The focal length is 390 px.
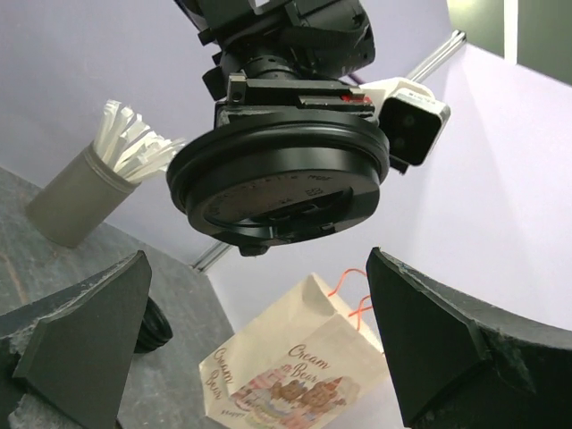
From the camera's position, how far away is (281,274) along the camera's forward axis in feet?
3.24

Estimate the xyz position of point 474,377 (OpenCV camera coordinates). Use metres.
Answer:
(0.037, 0.032, 0.077)

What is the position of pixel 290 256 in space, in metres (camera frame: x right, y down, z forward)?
(0.011, 0.107, 1.000)

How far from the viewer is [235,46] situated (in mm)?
306

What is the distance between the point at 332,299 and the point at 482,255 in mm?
336

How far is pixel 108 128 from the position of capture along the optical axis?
1.876 ft

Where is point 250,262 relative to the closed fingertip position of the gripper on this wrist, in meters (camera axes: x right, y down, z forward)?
(-0.087, 0.114, 0.906)

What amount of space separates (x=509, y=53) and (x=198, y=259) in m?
2.01

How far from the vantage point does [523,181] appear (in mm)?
805

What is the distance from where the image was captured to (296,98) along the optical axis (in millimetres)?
242

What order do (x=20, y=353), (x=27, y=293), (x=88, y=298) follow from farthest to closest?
1. (x=27, y=293)
2. (x=88, y=298)
3. (x=20, y=353)

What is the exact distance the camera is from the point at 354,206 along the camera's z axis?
15.4cm

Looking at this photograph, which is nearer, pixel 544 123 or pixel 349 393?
pixel 349 393

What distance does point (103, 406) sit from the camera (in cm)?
10.2

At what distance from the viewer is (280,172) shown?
0.13m

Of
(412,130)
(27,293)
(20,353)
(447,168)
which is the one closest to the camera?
(20,353)

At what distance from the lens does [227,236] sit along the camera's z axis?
178mm

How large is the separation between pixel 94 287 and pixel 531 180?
887 mm

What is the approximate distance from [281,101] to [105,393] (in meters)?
0.19

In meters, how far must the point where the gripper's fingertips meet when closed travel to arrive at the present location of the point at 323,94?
0.14

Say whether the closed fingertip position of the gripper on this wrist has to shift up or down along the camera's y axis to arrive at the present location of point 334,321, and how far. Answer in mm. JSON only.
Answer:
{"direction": "down", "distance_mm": 145}

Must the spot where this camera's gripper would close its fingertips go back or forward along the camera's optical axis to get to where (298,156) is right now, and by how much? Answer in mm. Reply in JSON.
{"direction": "back", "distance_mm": 22}

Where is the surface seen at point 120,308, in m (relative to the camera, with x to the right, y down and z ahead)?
(-0.051, 0.029, 0.114)

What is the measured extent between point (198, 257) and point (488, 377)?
1.07 metres

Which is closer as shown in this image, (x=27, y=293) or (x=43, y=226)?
(x=27, y=293)

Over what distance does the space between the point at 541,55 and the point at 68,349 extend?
2556mm

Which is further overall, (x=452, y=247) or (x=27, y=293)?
(x=452, y=247)
